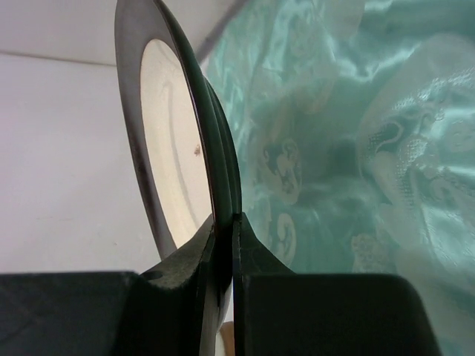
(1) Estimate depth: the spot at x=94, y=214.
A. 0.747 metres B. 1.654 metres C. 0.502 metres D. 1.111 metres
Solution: A
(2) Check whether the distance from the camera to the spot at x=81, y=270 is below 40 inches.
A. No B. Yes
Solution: B
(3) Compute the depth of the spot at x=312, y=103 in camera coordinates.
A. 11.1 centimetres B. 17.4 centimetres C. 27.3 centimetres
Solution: C
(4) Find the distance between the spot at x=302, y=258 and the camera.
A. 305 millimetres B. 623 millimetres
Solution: A
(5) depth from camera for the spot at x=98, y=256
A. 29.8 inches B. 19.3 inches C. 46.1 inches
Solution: A
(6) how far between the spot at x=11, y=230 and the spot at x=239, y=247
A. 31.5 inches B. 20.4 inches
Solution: A
